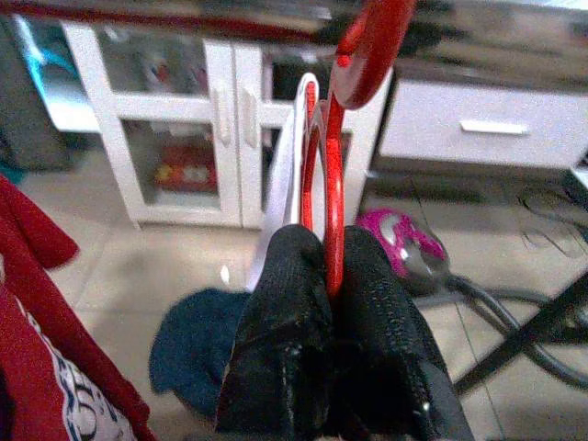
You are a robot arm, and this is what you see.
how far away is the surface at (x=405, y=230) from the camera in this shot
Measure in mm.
About 970 mm.

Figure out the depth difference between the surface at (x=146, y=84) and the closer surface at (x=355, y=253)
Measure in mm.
Around 816 mm, I think.

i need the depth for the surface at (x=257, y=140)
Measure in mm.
The surface at (x=257, y=140) sits about 908 mm away.

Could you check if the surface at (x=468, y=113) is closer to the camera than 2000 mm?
Yes.

